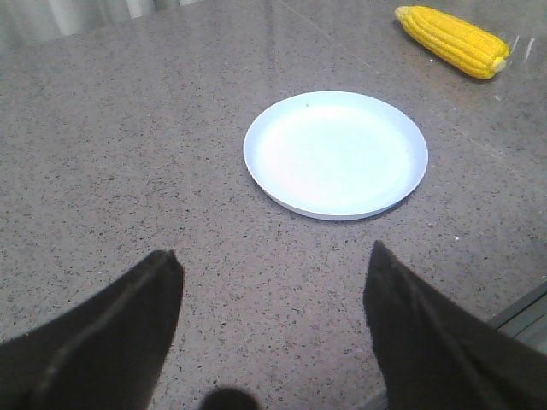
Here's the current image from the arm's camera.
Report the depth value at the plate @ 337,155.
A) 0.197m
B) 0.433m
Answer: B) 0.433m
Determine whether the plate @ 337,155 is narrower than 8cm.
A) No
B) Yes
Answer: A) No
